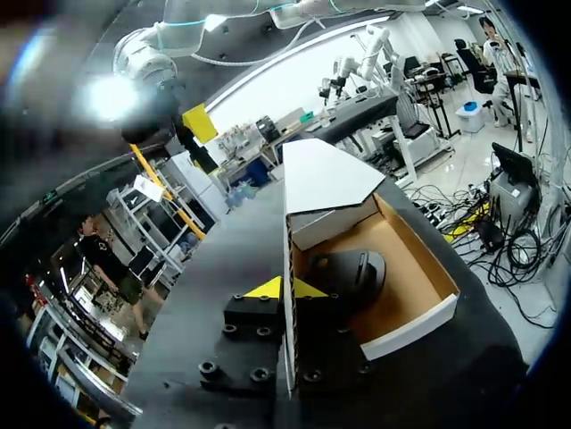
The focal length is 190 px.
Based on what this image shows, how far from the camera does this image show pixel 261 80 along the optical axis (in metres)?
3.951

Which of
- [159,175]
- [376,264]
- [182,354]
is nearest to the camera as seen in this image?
[376,264]

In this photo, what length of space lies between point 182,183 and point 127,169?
1.553 metres

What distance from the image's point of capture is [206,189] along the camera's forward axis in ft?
13.568

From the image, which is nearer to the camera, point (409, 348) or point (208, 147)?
point (409, 348)

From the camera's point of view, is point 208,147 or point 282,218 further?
point 208,147

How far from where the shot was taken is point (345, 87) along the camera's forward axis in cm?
368.5

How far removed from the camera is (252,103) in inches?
167.35

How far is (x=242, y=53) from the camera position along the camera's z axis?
3.210 m

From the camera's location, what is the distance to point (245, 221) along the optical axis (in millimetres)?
596

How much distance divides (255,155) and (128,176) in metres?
3.169

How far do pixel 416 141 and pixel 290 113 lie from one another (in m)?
3.687

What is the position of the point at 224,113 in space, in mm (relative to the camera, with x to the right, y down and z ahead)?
(-1672, -2588, 4373)

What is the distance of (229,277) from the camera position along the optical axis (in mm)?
363

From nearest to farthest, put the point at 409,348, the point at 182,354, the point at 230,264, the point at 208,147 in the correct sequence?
the point at 409,348 < the point at 182,354 < the point at 230,264 < the point at 208,147

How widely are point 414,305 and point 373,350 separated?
0.217ft

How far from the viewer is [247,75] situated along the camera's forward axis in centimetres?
373.1

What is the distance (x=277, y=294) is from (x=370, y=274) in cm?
12.6

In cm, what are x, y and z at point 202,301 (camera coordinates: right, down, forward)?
(-18.2, 19.6, 34.0)

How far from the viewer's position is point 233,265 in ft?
1.294

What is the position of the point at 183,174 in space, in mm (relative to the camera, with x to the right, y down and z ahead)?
(-2269, -772, 3642)

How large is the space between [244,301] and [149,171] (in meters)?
1.255

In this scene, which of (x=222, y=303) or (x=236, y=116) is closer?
(x=222, y=303)
